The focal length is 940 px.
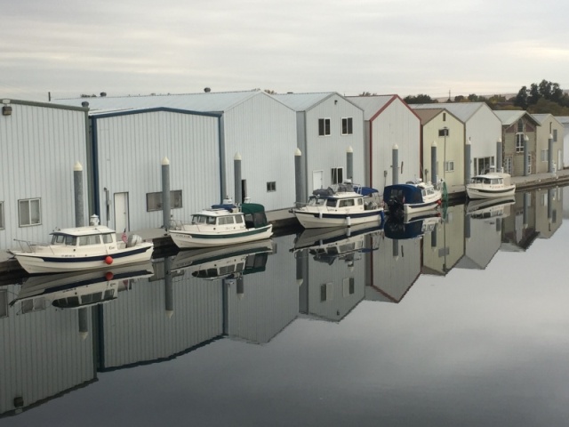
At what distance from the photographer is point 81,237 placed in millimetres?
25406

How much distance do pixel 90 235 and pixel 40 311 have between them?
4519mm

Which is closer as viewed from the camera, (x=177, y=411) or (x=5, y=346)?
(x=177, y=411)

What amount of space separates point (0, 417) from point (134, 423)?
7.26 feet

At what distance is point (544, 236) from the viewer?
3775 cm

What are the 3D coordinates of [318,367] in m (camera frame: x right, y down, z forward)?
(0.62, 2.81, 17.14)

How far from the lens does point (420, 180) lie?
4597 centimetres

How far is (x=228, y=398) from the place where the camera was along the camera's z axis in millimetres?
15336

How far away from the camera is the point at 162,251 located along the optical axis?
97.3ft

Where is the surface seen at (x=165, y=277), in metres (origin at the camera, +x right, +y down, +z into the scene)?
(-3.25, 1.74, 25.77)

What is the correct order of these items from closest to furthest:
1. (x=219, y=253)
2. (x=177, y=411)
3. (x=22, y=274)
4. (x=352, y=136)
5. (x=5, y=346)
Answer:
(x=177, y=411) → (x=5, y=346) → (x=22, y=274) → (x=219, y=253) → (x=352, y=136)

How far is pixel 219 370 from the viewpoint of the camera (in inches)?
667

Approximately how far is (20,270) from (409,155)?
1108 inches

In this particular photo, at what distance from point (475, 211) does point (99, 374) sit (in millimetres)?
31839

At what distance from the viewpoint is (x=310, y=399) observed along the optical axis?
1523 cm

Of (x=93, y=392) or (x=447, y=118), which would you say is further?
(x=447, y=118)

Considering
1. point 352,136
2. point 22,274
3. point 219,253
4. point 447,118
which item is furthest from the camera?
point 447,118

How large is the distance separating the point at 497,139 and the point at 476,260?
30.3m

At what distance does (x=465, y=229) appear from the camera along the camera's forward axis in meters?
38.7

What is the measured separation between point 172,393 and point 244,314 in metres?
6.39

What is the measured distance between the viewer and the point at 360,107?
47.2 meters

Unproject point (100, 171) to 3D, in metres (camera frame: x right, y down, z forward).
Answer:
(-5.81, -1.33, 29.64)
